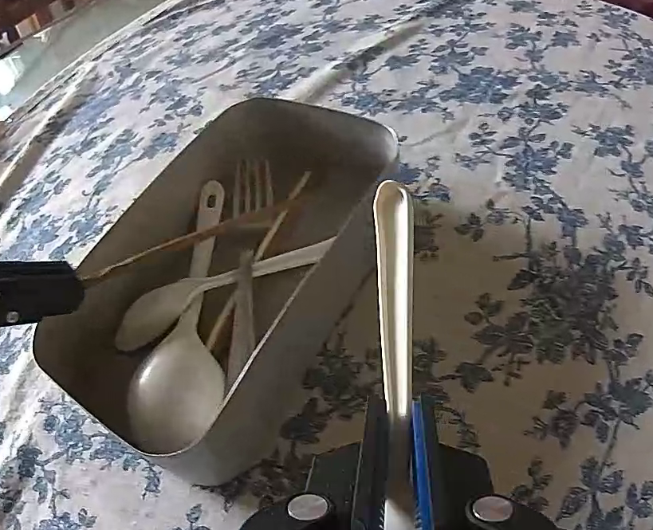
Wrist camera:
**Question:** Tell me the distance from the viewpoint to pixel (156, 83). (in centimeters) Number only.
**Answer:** 45.3

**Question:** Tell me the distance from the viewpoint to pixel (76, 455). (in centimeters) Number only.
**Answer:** 23.2

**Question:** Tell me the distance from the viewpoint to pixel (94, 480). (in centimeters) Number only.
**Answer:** 22.2

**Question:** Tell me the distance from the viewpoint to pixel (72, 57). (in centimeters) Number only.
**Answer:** 56.3

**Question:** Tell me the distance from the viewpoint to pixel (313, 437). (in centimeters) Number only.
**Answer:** 22.2

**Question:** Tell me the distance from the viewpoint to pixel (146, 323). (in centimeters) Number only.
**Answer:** 26.2

